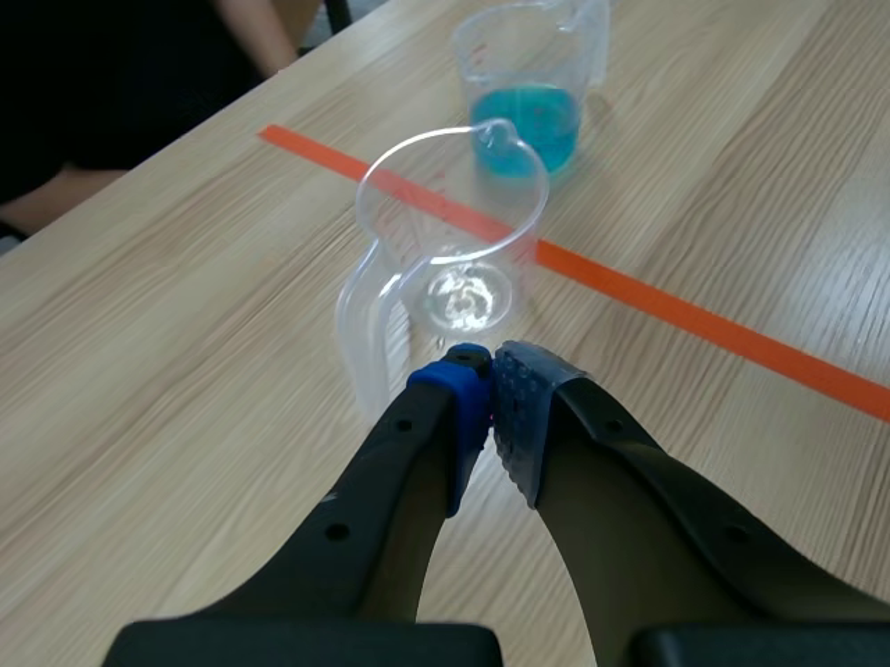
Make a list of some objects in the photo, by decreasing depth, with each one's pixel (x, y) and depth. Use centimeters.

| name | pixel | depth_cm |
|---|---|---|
| clear plastic measuring cup | [533, 64] | 39.7 |
| orange tape strip | [871, 398] | 27.0 |

